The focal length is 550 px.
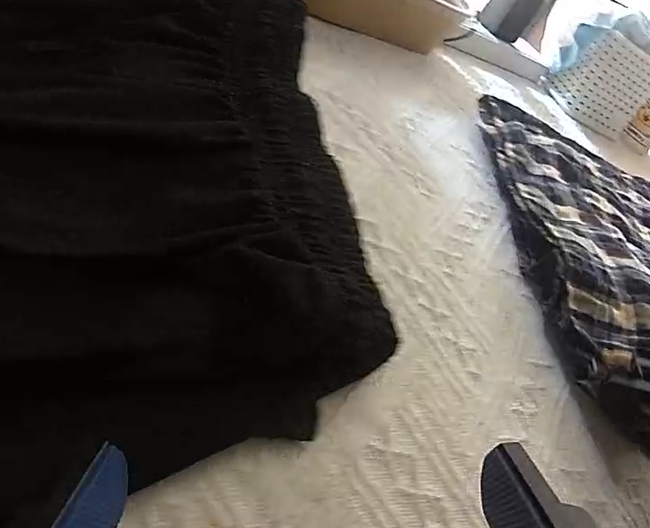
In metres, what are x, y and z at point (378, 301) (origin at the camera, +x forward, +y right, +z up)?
(0.200, 0.020, -0.013)

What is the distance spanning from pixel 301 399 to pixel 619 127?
1.885 ft

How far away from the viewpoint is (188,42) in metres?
0.24

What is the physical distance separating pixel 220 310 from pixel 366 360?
57 mm

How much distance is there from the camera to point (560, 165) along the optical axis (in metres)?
0.36

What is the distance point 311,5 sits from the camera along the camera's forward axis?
389mm

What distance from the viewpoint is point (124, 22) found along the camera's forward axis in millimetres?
228

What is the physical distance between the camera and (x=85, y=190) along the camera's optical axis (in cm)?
16.1

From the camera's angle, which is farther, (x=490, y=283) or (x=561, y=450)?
(x=490, y=283)

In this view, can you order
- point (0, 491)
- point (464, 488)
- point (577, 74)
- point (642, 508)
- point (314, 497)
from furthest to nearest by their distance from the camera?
point (577, 74) > point (642, 508) > point (464, 488) > point (314, 497) > point (0, 491)

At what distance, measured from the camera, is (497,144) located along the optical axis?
35.5 centimetres

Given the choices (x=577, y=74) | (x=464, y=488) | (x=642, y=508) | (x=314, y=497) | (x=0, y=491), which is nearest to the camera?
(x=0, y=491)

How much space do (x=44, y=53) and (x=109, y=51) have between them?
30mm

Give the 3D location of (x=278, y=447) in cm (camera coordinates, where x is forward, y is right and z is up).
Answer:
(16.0, -1.4, -5.5)

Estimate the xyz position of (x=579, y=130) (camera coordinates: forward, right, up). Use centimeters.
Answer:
(54.4, 27.8, 14.9)

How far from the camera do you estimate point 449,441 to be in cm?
19.3

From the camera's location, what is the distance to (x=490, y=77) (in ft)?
1.69

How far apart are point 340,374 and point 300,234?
0.05 metres

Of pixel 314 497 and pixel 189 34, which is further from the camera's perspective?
pixel 189 34

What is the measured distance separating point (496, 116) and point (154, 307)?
1.018 feet

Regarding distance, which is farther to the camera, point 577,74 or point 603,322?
point 577,74

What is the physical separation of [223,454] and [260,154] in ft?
0.39

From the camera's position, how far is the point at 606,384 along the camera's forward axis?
22.7 cm
